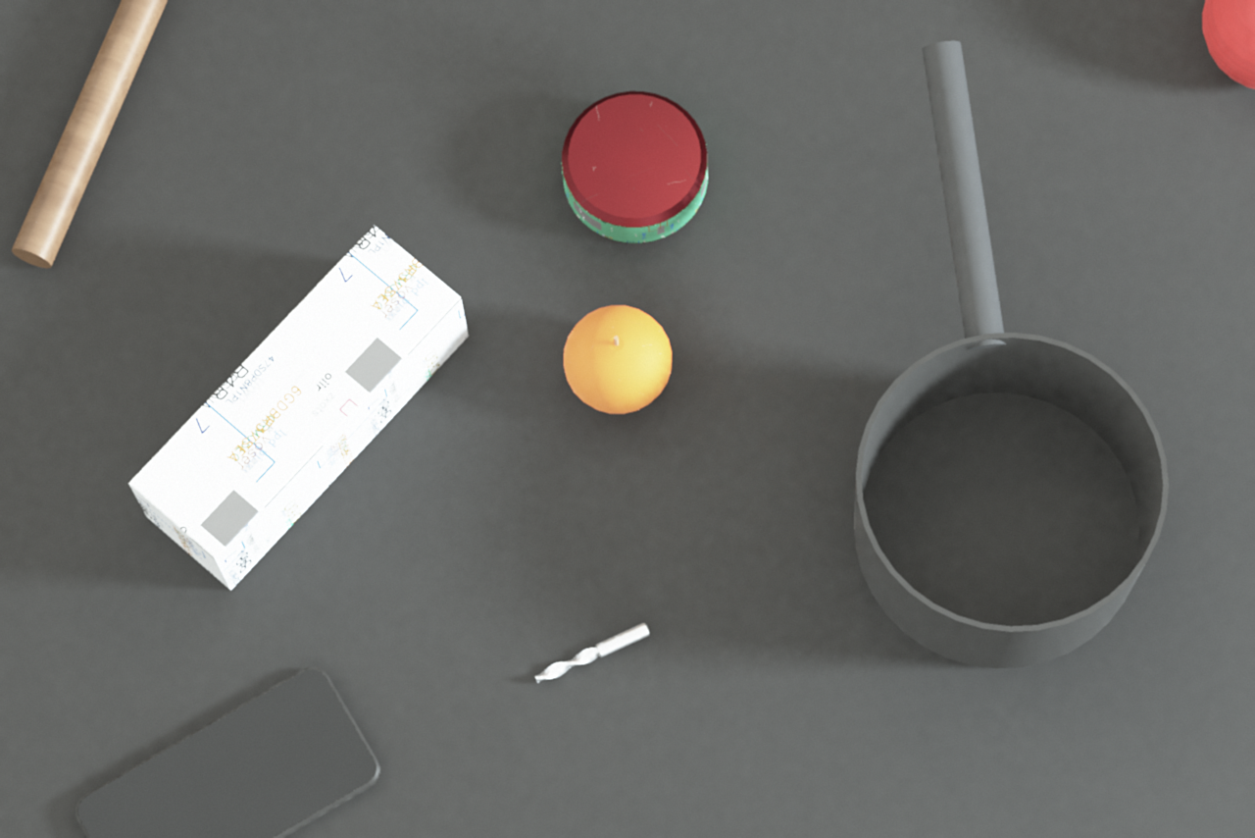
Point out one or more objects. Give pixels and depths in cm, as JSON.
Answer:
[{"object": "box", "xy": [301, 407], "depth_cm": 200.7}, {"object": "pot", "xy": [1001, 460], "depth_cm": 205.7}]

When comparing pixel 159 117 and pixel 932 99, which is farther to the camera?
pixel 159 117

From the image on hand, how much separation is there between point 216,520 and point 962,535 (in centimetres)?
42.2

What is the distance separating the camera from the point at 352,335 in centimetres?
201.9

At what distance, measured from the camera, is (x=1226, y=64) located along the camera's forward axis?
2.088m

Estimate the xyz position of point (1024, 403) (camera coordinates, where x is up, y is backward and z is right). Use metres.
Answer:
(0.009, -2.067, 0.228)

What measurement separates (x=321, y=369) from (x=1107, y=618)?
1.512 ft

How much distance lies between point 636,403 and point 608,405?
0.64 inches

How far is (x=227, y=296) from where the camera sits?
2.101 metres

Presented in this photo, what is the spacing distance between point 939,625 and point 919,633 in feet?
0.149

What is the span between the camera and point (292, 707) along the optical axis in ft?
6.621

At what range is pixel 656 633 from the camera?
2.035 meters

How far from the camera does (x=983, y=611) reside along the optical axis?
6.662 ft

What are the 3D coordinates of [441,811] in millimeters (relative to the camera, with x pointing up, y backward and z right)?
(-219, -2007, -104)

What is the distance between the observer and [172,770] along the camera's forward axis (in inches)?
79.09

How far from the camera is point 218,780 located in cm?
200.7
